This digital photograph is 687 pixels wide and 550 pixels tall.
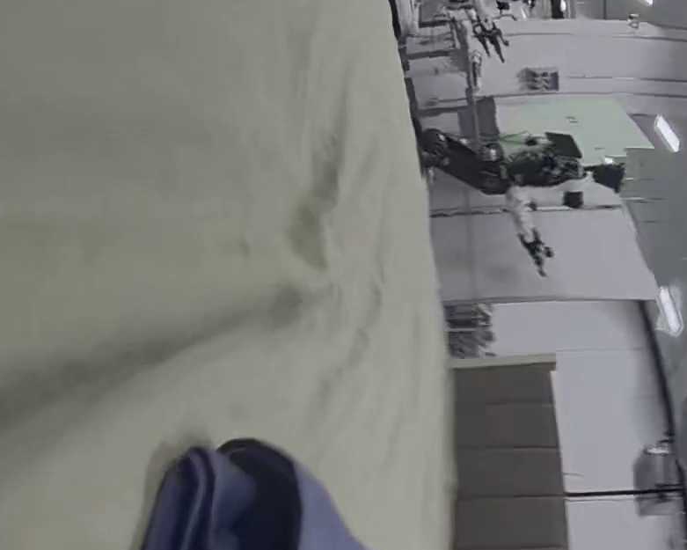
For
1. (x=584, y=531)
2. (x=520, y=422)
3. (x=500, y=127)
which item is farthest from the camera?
(x=584, y=531)

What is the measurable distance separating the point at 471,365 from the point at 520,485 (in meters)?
0.468

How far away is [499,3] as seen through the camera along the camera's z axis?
3.578 meters

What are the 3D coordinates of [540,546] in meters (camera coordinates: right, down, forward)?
(0.554, 0.717, 1.154)

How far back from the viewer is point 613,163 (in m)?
2.740

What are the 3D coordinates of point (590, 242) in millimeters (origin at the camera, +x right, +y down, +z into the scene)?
(1774, -318, 3396)

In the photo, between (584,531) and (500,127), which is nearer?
(500,127)

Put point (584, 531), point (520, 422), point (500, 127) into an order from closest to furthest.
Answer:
point (520, 422) < point (500, 127) < point (584, 531)

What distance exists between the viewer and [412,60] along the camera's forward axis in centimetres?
415.5

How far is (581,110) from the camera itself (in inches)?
166.53

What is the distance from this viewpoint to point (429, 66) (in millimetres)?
4036

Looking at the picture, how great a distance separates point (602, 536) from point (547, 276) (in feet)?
16.515

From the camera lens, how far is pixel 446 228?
384.0 centimetres

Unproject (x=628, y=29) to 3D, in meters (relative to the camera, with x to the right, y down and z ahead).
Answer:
(3.456, -3.350, 5.346)

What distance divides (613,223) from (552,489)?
2.867 meters

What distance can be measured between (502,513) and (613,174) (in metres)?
2.319

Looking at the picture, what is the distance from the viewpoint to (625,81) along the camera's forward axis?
557.1 cm

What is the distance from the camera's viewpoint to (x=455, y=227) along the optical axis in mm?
3827

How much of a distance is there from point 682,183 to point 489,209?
6.260 metres

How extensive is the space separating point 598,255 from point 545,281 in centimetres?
50.0

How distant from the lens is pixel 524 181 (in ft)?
9.233
